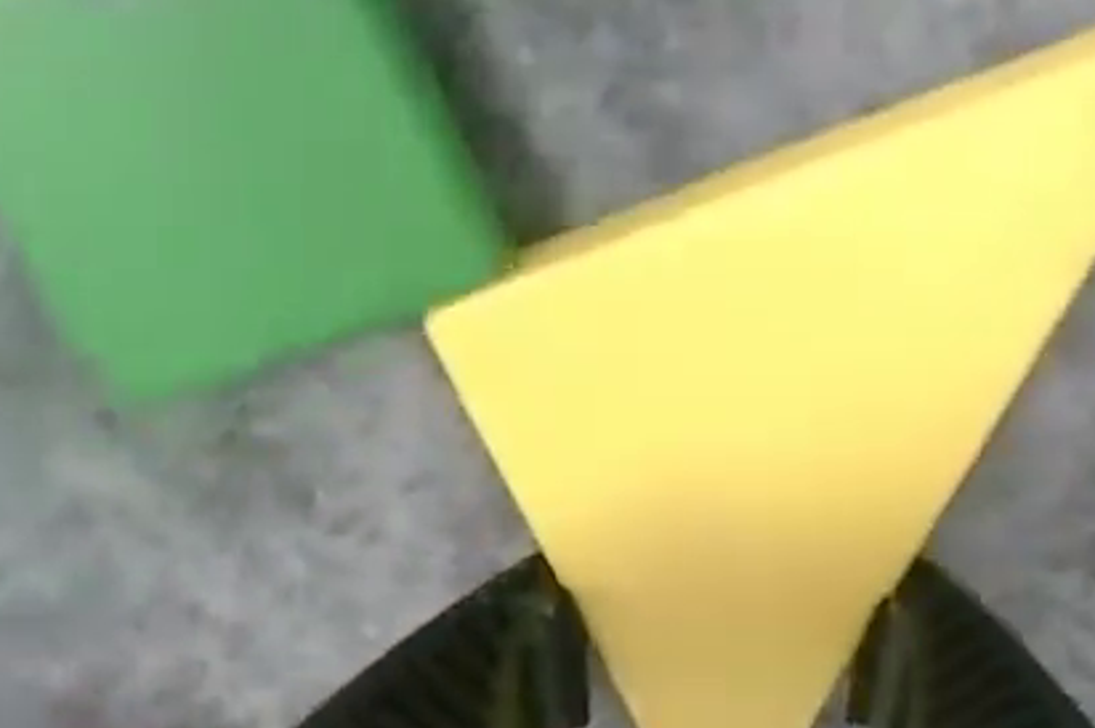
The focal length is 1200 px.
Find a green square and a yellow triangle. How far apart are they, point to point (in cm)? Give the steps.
Green square: at (195, 184), depth: about 9.5 cm
Yellow triangle: at (817, 330), depth: about 10.3 cm
Gap across the image: about 5.1 cm
Depth gap = 10.3 - 9.5 = 0.8 cm
Total distance = sqrt(gap across the image^2 + depth gap^2) = sqrt(5.1^2 + 0.8^2) = 5.2 cm
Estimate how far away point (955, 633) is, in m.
0.107
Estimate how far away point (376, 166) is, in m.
0.095
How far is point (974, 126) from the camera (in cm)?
9.7
